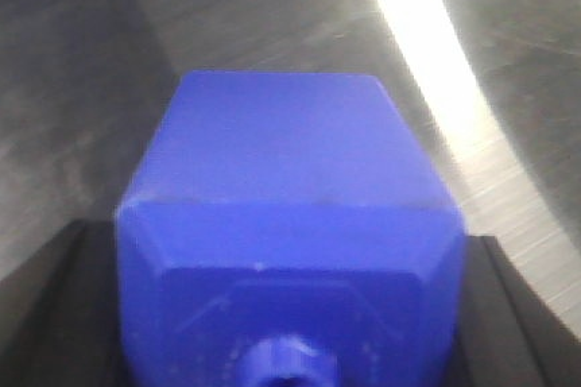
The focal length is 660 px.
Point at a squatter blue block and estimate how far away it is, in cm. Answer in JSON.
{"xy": [293, 236], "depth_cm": 7.9}
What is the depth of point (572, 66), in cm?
31.8
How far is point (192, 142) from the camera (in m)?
0.101
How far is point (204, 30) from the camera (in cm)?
29.5
